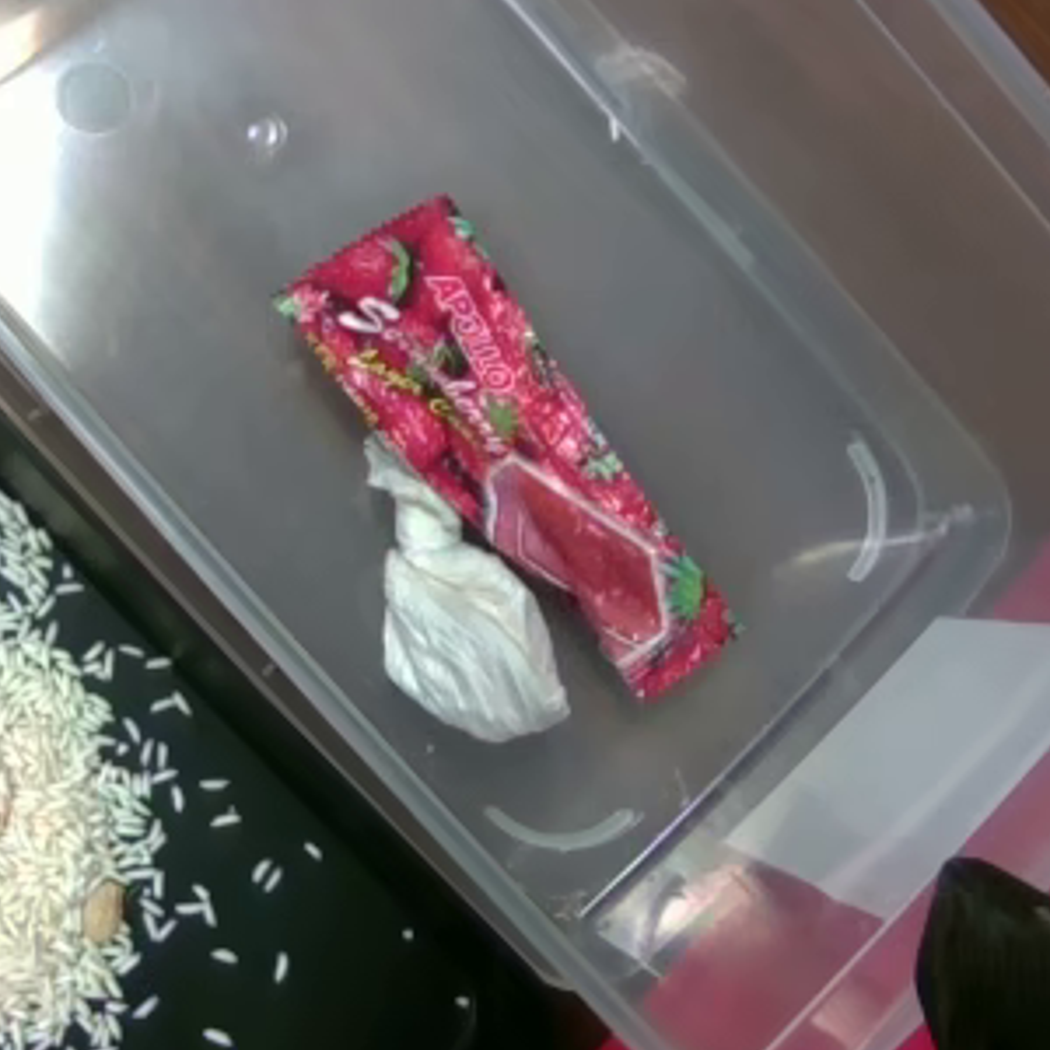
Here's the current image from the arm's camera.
The red snack wrapper: how long in millimetres? Answer: Roughly 134 millimeters
How far off is the red snack wrapper from whoever took this picture in millimetres? Answer: Roughly 281 millimeters
